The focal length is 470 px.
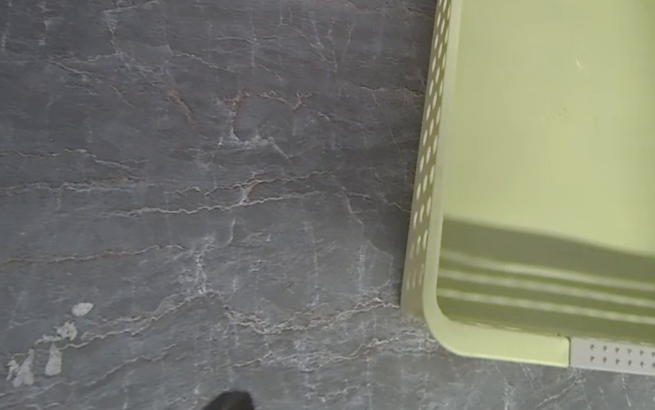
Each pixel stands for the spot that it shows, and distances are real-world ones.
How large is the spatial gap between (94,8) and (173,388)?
18.7 cm

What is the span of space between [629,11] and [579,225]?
0.573 feet

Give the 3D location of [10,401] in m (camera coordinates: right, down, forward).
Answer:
(-0.124, 0.074, 0.254)

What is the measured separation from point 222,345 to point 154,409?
35 millimetres

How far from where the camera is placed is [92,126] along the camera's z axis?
0.28 metres

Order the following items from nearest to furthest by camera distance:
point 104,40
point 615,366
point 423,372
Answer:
1. point 615,366
2. point 423,372
3. point 104,40

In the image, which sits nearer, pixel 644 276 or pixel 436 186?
pixel 436 186

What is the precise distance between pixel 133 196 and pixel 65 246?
0.108 feet

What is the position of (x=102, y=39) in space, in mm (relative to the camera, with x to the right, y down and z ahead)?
(-112, -83, 287)

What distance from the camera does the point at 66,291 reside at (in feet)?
0.86

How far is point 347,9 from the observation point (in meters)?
0.30

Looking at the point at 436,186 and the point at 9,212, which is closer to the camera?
the point at 436,186

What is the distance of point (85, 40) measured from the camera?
28.6 centimetres

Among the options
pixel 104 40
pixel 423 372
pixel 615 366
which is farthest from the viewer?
pixel 104 40

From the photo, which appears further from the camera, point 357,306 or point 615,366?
point 357,306

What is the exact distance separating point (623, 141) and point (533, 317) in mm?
137

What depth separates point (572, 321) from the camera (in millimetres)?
270

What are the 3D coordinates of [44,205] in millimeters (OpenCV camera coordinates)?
(-125, -2, 270)

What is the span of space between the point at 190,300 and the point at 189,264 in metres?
0.02

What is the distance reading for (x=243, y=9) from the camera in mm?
296

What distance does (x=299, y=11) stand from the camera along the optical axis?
0.981ft

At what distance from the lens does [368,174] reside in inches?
11.11

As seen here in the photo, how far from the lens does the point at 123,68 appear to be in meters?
0.28
